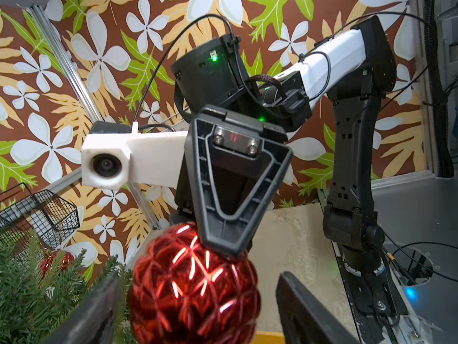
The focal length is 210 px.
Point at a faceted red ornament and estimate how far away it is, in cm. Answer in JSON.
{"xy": [193, 293], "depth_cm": 7.8}
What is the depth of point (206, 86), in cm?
20.4
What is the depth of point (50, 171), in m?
0.692
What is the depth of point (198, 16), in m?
0.608
